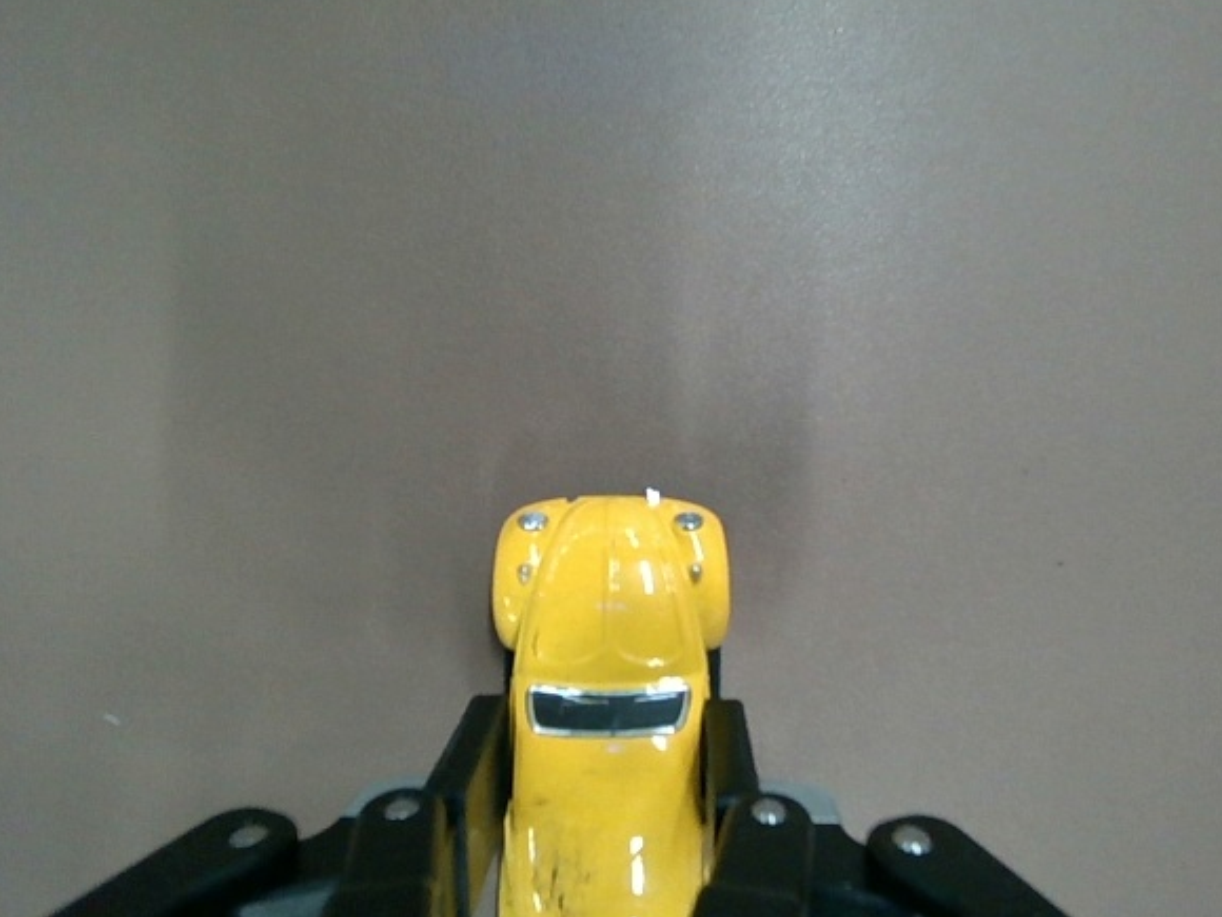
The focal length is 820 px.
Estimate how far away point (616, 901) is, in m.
0.136
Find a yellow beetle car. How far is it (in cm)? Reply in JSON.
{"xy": [609, 587], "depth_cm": 14.8}
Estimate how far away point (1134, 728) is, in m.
0.185
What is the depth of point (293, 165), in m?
0.180
